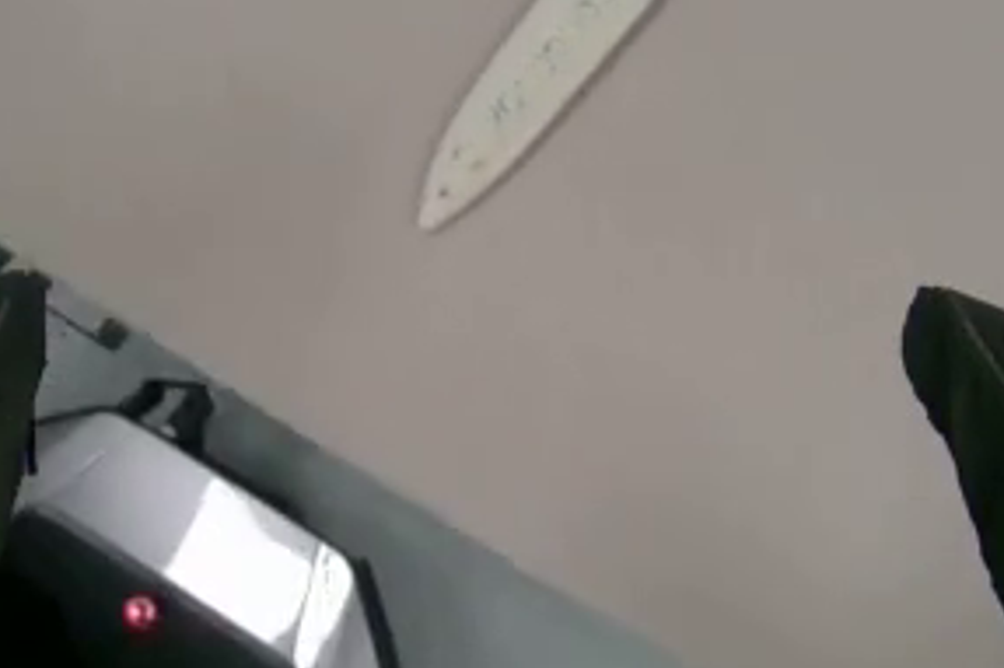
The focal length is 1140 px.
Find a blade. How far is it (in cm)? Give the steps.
Position in the image: (592, 1)
Endpoints: (496, 51), (564, 107)
Size in the image = sqrt((564 - 496)**2 + (107 - 51)**2) = 88 px
True size ~ 2.7 cm
Distance = focal length * true size / size in the image = 1140 * 2.7 / 88 = 35.0 cm
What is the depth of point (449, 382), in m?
0.33
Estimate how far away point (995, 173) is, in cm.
34.2
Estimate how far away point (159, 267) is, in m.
0.34
